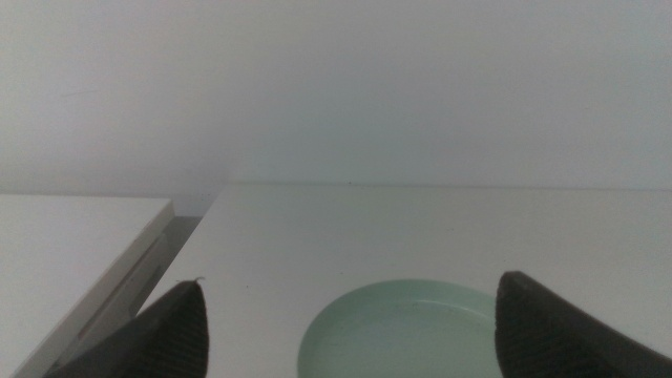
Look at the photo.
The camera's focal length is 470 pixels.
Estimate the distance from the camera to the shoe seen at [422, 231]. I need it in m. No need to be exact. Not visible.
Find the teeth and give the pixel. Not visible.
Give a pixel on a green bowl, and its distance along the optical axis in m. [404, 331], 0.38m
